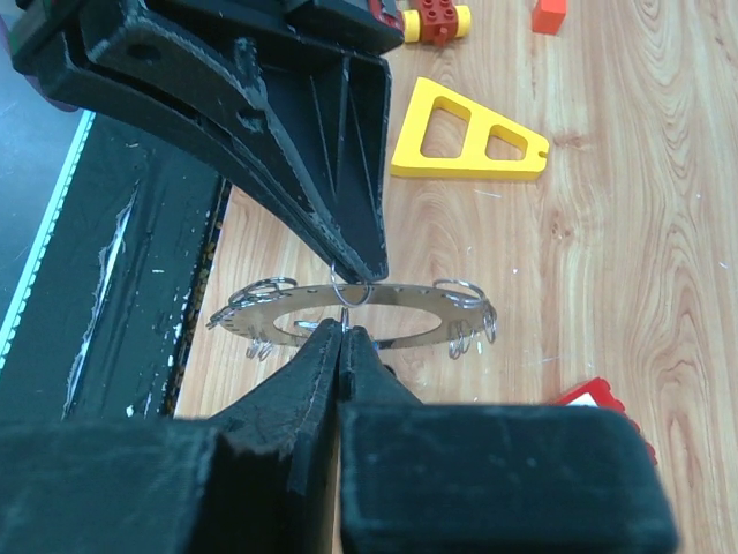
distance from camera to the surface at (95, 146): 0.410 meters
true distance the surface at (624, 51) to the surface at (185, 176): 0.432 meters
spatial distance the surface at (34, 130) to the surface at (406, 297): 0.392 meters
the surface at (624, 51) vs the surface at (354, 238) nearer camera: The surface at (354, 238)
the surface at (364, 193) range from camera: 0.185 meters
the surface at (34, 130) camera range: 0.413 meters
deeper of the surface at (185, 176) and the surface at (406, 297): The surface at (185, 176)
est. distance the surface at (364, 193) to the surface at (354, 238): 0.020 meters
